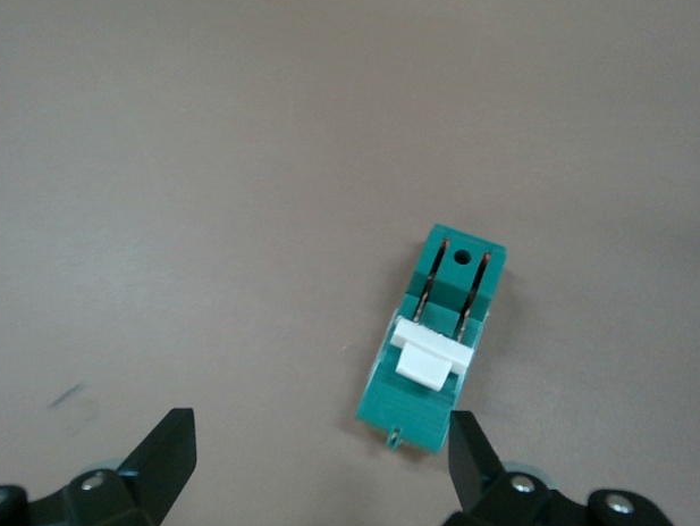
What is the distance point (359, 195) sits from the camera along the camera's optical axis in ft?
0.99

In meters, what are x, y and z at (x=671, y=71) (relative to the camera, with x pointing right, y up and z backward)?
(0.248, 0.148, -0.339)

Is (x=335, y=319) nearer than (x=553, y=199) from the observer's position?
Yes

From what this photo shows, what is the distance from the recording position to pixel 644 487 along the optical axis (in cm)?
21.5

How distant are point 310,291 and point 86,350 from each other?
13.7 centimetres

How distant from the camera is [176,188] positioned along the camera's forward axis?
31.1 cm

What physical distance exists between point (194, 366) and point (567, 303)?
0.22 metres

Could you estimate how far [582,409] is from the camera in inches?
9.16

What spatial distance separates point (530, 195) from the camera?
0.966 feet

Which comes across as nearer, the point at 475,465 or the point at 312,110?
the point at 475,465

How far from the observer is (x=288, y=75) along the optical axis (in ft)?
1.17

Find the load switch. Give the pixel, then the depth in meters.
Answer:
[437, 340], 0.205 meters

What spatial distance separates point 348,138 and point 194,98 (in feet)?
0.43

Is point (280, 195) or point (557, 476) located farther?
point (280, 195)

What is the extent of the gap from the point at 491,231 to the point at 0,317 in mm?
315

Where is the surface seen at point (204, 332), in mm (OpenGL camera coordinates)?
(-87, -41, -261)

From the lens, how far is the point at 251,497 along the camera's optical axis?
220mm

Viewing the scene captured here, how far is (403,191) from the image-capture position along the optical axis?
301 millimetres
